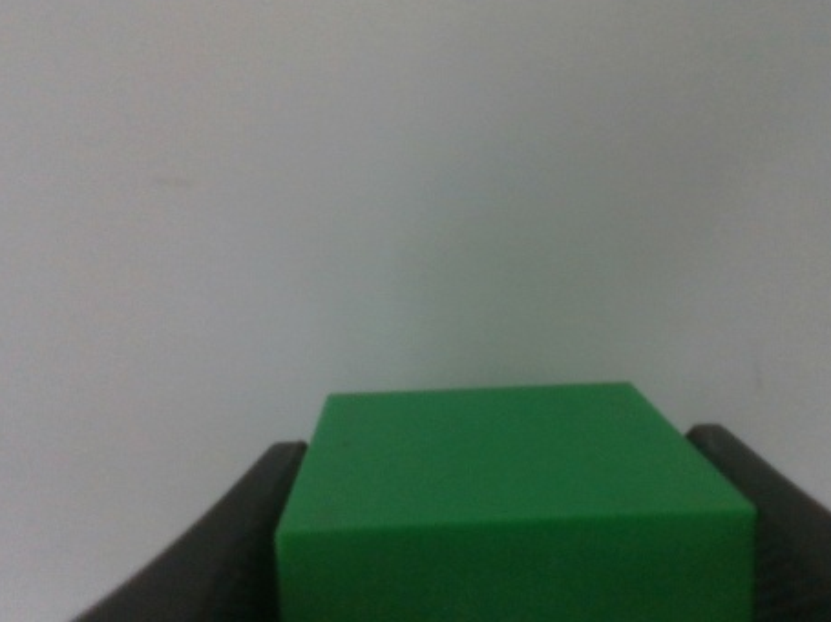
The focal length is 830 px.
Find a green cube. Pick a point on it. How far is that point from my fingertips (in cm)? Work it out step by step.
Where the fingertips would meet: pixel (505, 509), depth ≈ 11.9 cm
Green cube: pixel (508, 504), depth ≈ 9.5 cm
Forward = object depth − fingertip depth = 9.5 − 11.9 = -2.4 cm
Right of the fingertips ≈ 0.0 cm
Down from the fingertips ≈ -0.7 cm
Distance = √(forward² + right² + down²) = √((-2.4)² + 0.0² + (-0.7)²) = 2.5 cm
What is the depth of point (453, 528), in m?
0.090
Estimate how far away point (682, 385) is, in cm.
15.6
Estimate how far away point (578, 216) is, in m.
0.148
